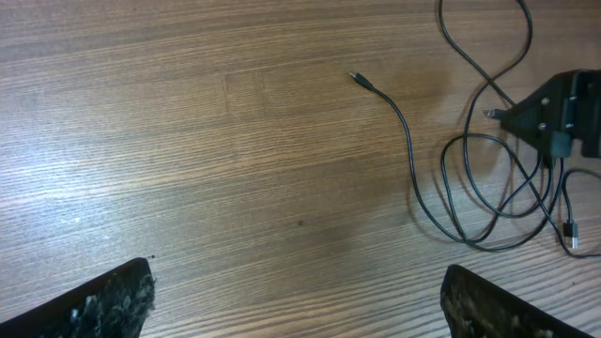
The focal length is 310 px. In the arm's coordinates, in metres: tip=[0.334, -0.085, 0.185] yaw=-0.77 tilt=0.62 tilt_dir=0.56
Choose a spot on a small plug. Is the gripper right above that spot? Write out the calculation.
Small plug: pixel (570, 226)
Where the gripper would land: (263, 234)
Error right in the image ≈ 0.359 m
Error up in the image ≈ 0.006 m
Image right, in the arm's axes = (cos(yaw), sin(yaw)) = (cos(-0.77), sin(-0.77)) = (0.718, -0.696)
Image up, in the arm's axes = (-sin(yaw), cos(yaw)) = (0.696, 0.718)
Move = error right × image right + error up × image up = 0.359 × (0.718, -0.696) + 0.006 × (0.696, 0.718) = (0.262, -0.246) m
Target = tip + move = (0.334, -0.085) + (0.262, -0.246) = (0.596, -0.331) m
Length of the move = √(0.262² + (-0.246)²) = 0.359 m
Lined up (within 0.02 m)? 0.359 ≥ 0.02, so no
